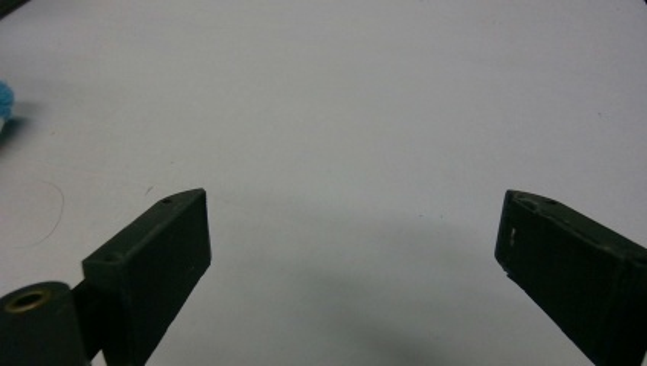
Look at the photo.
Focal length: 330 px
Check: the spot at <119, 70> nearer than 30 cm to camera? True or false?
True

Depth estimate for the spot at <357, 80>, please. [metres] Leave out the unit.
0.213

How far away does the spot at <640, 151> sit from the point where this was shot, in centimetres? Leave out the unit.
17.3

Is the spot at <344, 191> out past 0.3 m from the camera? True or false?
False

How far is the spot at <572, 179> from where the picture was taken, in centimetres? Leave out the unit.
16.4

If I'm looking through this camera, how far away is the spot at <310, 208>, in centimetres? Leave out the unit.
16.0

